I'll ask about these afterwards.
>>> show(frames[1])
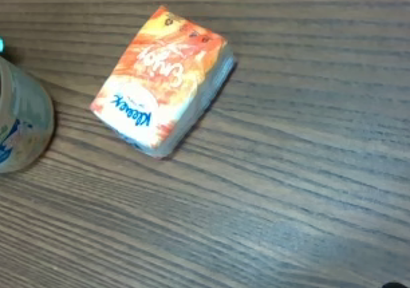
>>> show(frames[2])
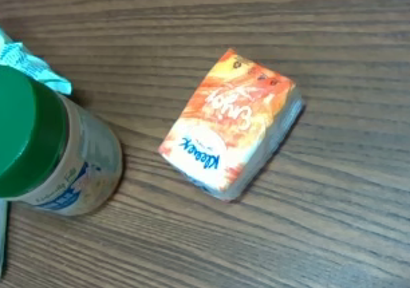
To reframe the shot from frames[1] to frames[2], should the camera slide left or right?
left
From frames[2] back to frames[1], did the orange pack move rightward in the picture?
no
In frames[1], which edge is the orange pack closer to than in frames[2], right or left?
left
